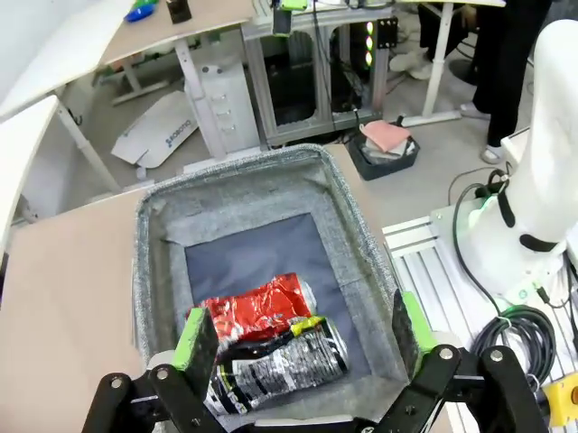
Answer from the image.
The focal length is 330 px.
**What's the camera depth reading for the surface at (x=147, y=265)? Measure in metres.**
0.299 meters.

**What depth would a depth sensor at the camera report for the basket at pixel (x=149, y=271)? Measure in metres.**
0.303 meters.

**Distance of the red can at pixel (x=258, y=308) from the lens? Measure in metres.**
0.301 meters.

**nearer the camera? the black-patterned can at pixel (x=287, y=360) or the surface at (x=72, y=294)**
The black-patterned can at pixel (x=287, y=360).

